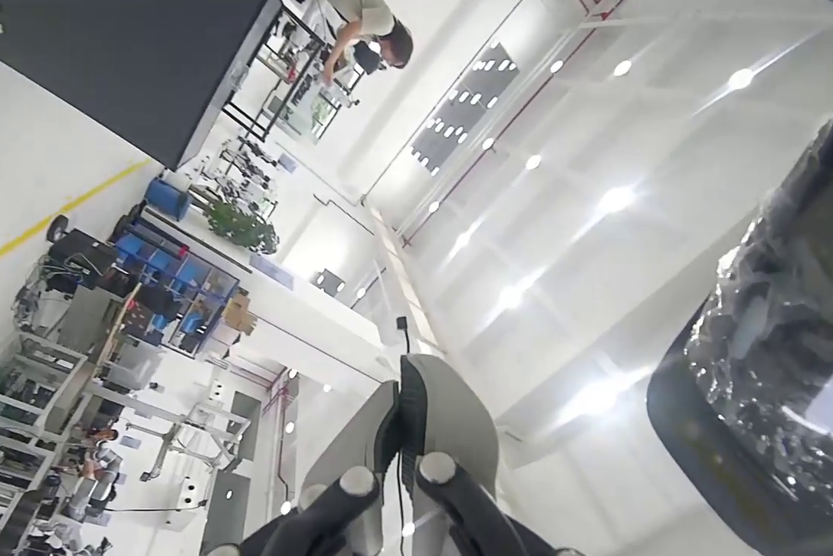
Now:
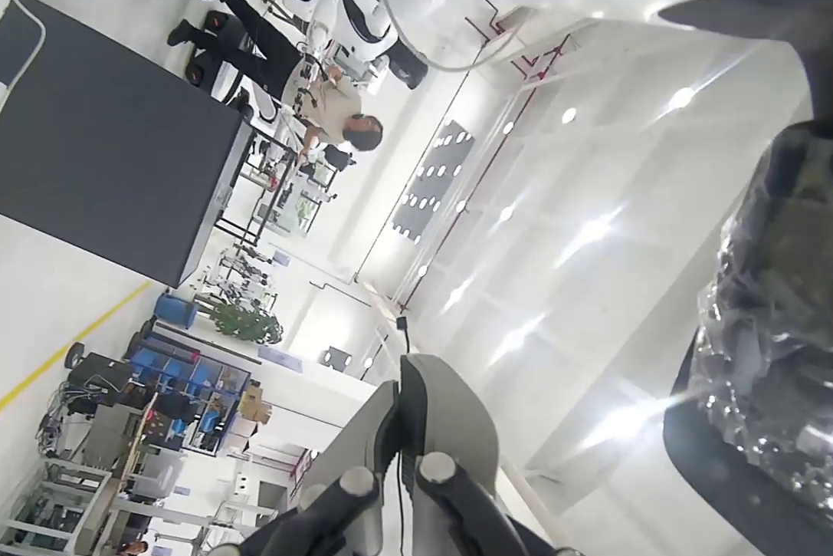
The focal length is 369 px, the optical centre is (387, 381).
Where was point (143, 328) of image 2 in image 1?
[131, 212]
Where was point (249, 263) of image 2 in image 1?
[252, 161]
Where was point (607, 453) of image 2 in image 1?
[571, 421]
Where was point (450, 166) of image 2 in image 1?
[486, 96]
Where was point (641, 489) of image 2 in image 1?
[592, 459]
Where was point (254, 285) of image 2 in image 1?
[254, 187]
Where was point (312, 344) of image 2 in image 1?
[306, 262]
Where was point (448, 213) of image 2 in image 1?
[473, 149]
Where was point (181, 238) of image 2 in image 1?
[188, 114]
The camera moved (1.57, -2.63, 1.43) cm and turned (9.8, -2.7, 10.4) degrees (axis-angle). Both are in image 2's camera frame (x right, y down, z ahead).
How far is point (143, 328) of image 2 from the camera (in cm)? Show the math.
Match in image 1: (131, 212)
Lens distortion: too large to triangulate
Estimated depth: about 495.7 cm
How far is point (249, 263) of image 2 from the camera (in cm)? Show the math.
Match in image 1: (252, 161)
Lens distortion: small
Without the rotation = (252, 161) rotated by (-9.8, 2.7, -10.4) degrees = (252, 265)
Disparity in x = 252 - 249 = 3 px, too small to triangulate
Estimated depth: about 638.9 cm
